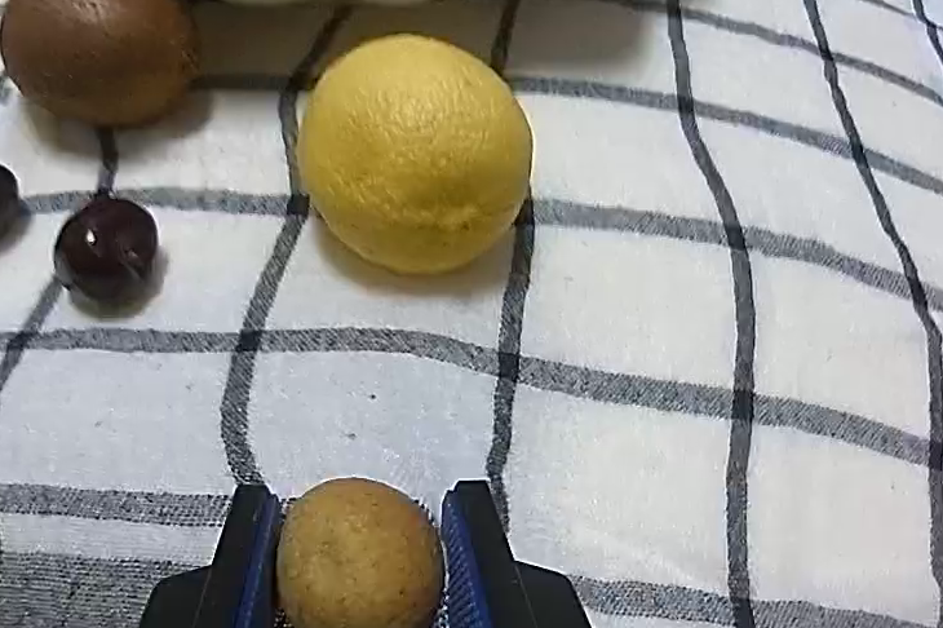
1. From this photo, how wide is the yellow lemon @ 414,151? Answer in mm.
roughly 54mm
2. Tell me how far it is between the yellow lemon @ 414,151 and the checked cloth @ 780,367. Answer in mm.
roughly 110mm
